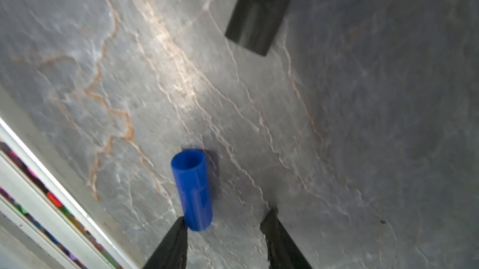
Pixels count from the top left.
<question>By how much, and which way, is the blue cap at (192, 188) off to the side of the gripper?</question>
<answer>left 1.3 cm</answer>
